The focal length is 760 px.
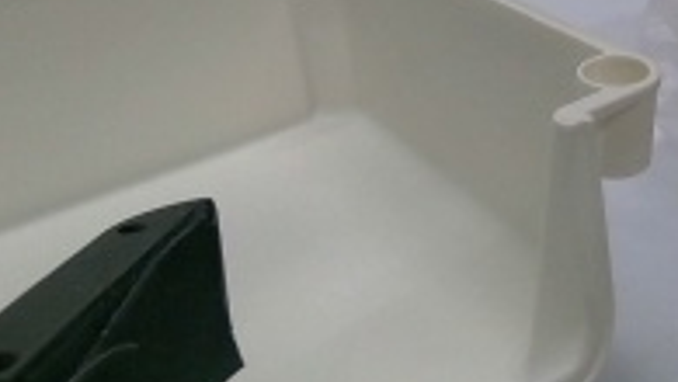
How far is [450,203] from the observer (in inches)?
10.48

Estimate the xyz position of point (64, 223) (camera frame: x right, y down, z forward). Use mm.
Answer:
(-98, 12, 302)

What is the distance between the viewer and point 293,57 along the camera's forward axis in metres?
0.323

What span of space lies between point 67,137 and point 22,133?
0.047 ft

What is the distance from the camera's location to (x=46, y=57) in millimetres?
287

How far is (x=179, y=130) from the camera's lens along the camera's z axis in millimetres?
316

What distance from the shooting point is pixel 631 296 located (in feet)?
0.717

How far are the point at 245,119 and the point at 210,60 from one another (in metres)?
0.028

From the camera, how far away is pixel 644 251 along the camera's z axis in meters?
0.233

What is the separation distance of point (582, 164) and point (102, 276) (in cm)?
10.8

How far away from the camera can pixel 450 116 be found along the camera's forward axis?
0.256m

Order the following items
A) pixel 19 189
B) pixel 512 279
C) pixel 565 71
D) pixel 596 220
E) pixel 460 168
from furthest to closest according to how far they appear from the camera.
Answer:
pixel 19 189 > pixel 460 168 > pixel 512 279 > pixel 565 71 > pixel 596 220

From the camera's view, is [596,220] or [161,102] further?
[161,102]

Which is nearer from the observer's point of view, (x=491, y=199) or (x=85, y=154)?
(x=491, y=199)

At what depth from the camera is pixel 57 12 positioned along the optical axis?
28.3 centimetres

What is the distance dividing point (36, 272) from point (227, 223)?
0.064m

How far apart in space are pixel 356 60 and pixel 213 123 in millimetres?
63

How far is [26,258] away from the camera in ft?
0.947

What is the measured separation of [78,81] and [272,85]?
0.072m

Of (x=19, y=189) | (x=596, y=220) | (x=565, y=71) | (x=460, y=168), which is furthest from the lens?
(x=19, y=189)

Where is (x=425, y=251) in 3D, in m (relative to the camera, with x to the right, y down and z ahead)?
(0.029, 0.020, 0.249)

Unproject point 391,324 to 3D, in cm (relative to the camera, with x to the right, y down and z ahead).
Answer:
(1.6, 4.0, 22.6)
